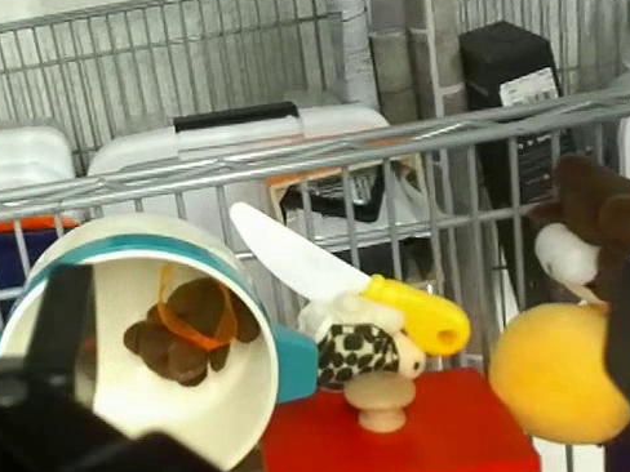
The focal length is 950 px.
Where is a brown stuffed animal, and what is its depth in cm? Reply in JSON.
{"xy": [598, 225], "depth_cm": 42.3}
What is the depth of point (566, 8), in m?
1.041
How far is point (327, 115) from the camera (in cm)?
85.9
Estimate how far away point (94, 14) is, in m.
1.033
